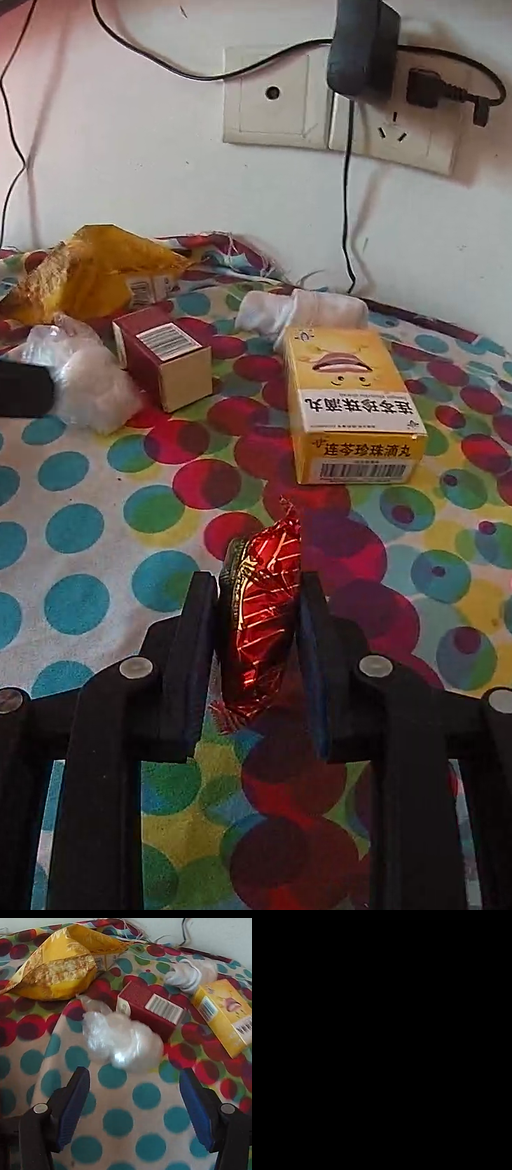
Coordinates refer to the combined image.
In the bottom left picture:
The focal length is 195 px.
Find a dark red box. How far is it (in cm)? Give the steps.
Location: (152, 1008)
Endpoints: (121, 991), (176, 1026)
Span in pixels = √((176 − 121)² + (1026 − 991)²) = 65 px
Actual span ≈ 6.1 cm
Depth = focal length × actual span / span in pixels = 195 × 6.1 / 65 = 18.3 cm
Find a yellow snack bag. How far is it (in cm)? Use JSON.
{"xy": [61, 970], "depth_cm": 15.6}
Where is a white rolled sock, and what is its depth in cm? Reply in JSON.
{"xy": [184, 976], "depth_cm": 20.9}
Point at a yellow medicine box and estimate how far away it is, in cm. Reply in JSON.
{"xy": [228, 1015], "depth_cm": 18.7}
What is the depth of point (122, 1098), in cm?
15.0
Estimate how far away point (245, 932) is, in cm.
26.6
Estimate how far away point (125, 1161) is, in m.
0.119
